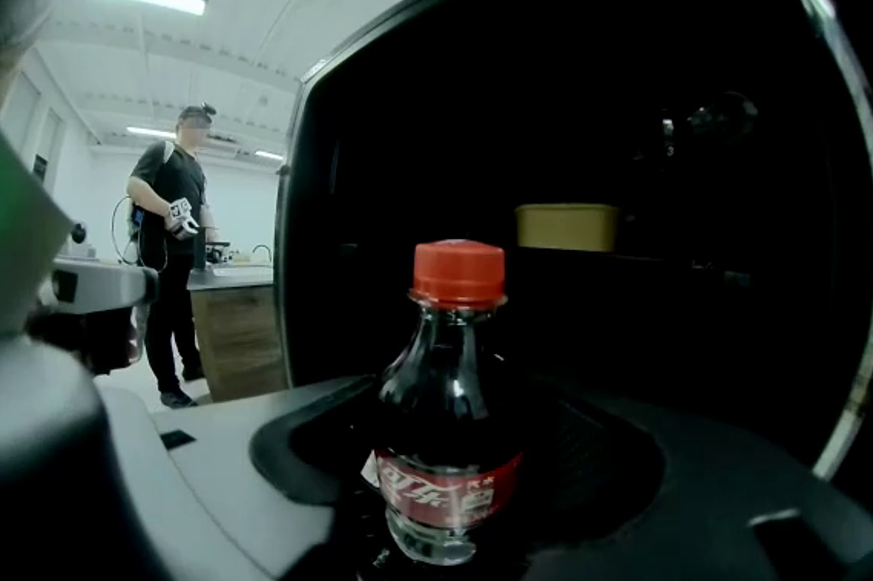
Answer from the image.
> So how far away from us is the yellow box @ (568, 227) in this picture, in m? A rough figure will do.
Roughly 0.20 m.
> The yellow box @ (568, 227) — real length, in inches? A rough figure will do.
Roughly 4 in.
